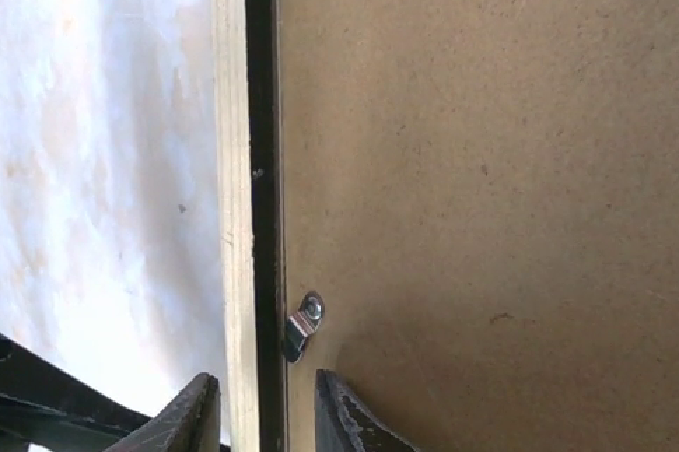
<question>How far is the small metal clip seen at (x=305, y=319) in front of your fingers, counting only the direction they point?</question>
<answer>I'd say 0.015 meters.</answer>
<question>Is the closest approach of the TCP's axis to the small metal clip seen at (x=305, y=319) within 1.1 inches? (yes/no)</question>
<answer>yes</answer>
